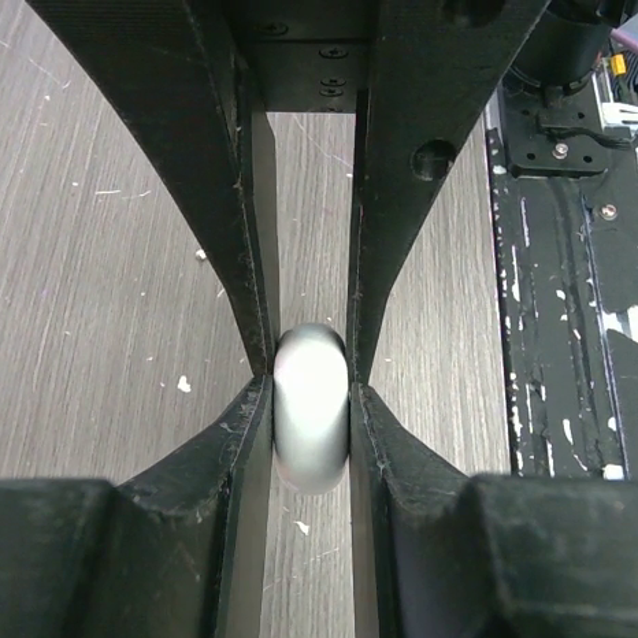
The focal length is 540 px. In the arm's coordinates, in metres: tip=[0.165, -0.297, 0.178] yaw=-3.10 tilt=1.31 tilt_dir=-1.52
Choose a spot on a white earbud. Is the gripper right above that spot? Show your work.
White earbud: pixel (310, 407)
Going straight down, the gripper lands at: (306, 391)
Offset right in the picture ≈ 0.002 m
Offset up in the picture ≈ -0.008 m
Picture right, in the arm's axes = (cos(yaw), sin(yaw)) = (cos(-3.10), sin(-3.10)) = (-0.999, -0.042)
Picture up, in the arm's axes = (-sin(yaw), cos(yaw)) = (0.042, -0.999)
Move = offset right × picture right + offset up × picture up = 0.002 × (-0.999, -0.042) + (-0.008) × (0.042, -0.999) = (-0.002, 0.008) m
Target = tip + move = (0.165, -0.297) + (-0.002, 0.008) = (0.163, -0.289) m
Length of the move = √((-0.002)² + 0.008²) = 0.008 m
Lined up (within 0.02 m)? 0.008 < 0.02, so yes
